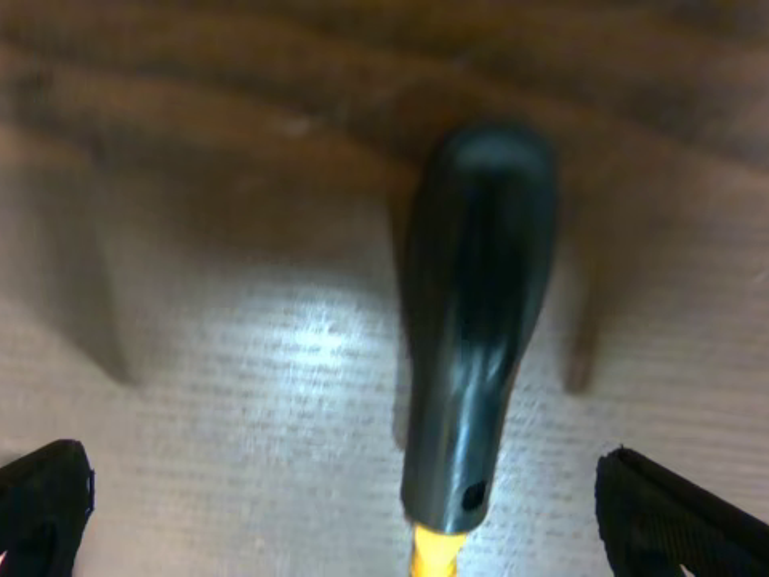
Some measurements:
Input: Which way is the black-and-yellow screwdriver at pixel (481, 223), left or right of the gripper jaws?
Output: right
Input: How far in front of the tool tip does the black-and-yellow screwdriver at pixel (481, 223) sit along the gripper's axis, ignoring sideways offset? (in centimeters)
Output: 0.5
